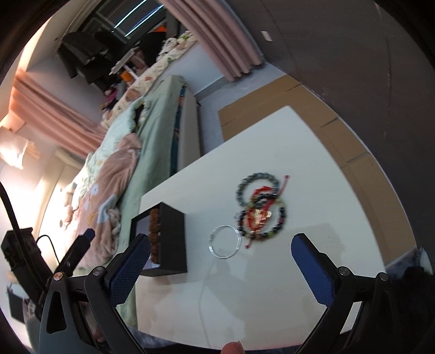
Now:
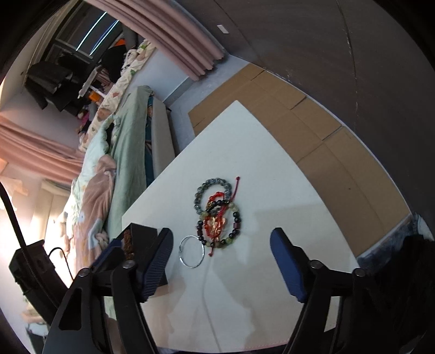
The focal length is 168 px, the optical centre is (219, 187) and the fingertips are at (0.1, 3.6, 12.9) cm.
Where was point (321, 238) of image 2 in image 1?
[359, 246]
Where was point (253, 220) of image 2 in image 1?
[298, 218]
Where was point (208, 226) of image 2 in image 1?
[251, 218]
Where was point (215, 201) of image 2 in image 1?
[262, 194]
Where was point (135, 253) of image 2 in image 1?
[161, 234]
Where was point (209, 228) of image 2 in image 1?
[251, 219]
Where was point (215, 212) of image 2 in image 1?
[260, 205]
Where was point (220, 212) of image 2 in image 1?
[266, 206]
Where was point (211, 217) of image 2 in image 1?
[255, 209]
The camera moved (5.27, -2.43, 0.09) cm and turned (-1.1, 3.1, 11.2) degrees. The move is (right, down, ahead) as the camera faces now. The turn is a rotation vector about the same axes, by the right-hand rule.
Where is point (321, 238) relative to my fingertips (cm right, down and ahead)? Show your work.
Same point in image 1: (359, 246)
Lens distortion: too large to triangulate
Estimated depth ≈ 13.8 cm
Right of the camera ≈ 10.0 cm
Down from the camera ≈ 5.1 cm
Offset = (right, down, depth) − fingertips = (10.0, 5.1, 13.8) − (0.1, 3.6, 12.9) = (9.9, 1.5, 0.9) cm
Between the fingers? no
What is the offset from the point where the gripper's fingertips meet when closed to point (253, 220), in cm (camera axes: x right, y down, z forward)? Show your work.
Same point in image 1: (298, 218)
Lens distortion: too large to triangulate
Estimated depth ≈ 19.5 cm
Right of the camera ≈ 4.0 cm
Down from the camera ≈ 4.0 cm
Offset = (right, down, depth) − fingertips = (4.0, 4.0, 19.5) − (0.1, 3.6, 12.9) = (3.9, 0.4, 6.6) cm
Between the fingers? no
